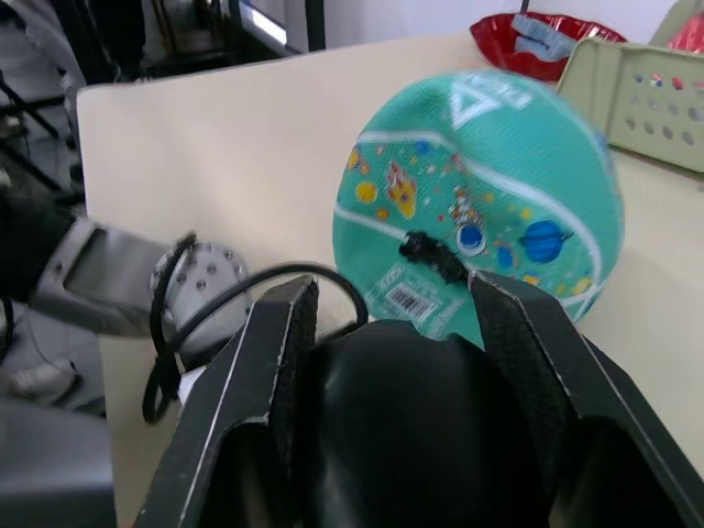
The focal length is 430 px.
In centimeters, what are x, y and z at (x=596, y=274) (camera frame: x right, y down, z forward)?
(12.5, 0.7, 21.8)

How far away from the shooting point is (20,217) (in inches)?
8.94

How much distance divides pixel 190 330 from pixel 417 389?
16.6 centimetres

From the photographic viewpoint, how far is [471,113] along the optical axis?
22.0 cm

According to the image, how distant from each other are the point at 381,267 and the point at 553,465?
0.22m

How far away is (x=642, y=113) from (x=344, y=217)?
35.5 cm

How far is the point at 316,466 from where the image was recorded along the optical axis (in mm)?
65

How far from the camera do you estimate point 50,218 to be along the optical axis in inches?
9.32

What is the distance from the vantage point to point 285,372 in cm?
6.6

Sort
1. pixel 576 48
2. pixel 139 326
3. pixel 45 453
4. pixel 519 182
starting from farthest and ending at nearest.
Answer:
pixel 576 48
pixel 45 453
pixel 139 326
pixel 519 182

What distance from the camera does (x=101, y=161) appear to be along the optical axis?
48.3 cm

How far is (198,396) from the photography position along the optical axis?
6.1 cm

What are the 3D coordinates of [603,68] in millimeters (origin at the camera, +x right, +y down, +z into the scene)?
(257, -197, 434)

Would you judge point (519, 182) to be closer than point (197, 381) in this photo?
No

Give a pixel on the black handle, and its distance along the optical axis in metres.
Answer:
[433, 255], 0.248 metres

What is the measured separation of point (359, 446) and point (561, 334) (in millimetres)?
36

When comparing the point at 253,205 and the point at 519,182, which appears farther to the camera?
the point at 253,205

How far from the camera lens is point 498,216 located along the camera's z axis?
0.715 feet
